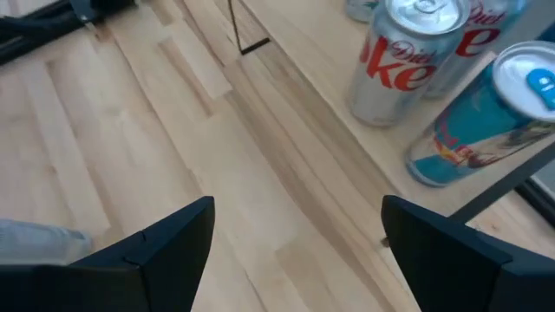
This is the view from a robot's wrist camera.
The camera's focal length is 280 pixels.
To make the white canned beverage at (359, 16)'s bounding box enclose the silver soda can at (498, 22) as well, do you extend it on the right or left side?

Right.

Seen from the camera, which direction should I sweep my arm to get from the white canned beverage at (359, 16) over to the silver soda can at (498, 22): right or left?

Right.

If a photographer sorted just the white canned beverage at (359, 16) and the silver soda can at (498, 22) into near and far layers, would the white canned beverage at (359, 16) go in the background or the foreground?

The background.

If a cord tied at the lens exactly reached the silver soda can at (498, 22), would it be too short for the white canned beverage at (359, 16)?

Yes.

